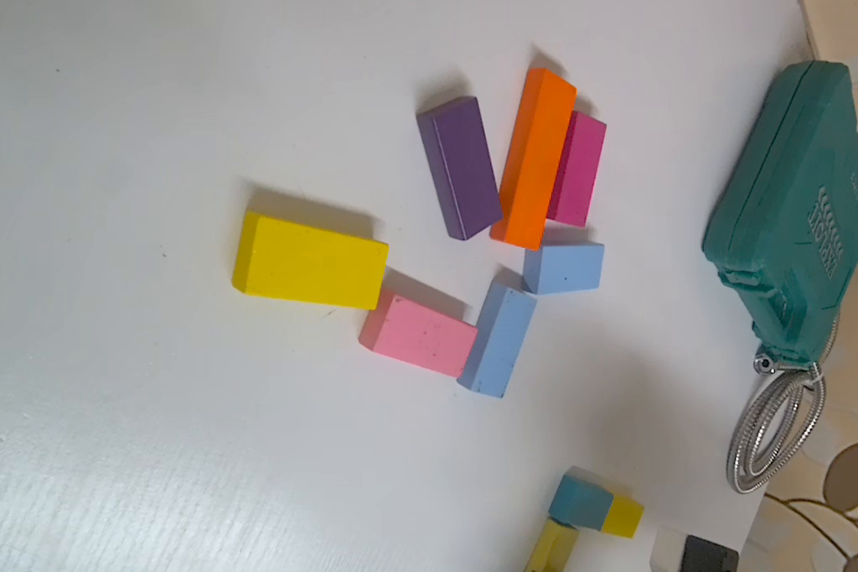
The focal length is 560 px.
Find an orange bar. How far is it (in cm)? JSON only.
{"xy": [546, 94], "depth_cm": 30.1}
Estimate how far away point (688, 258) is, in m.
0.472
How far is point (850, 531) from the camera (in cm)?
75.6
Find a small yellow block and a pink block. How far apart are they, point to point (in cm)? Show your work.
Small yellow block: pixel (295, 262), depth ≈ 22.9 cm
Pink block: pixel (406, 331), depth ≈ 27.7 cm
Gap in the image plane ≈ 4.6 cm
Depth gap = 27.7 - 22.9 = 4.8 cm
Distance = √(gap in the image plane² + depth gap²) = √(4.6² + 4.8²) = 6.6 cm
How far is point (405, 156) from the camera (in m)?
0.267
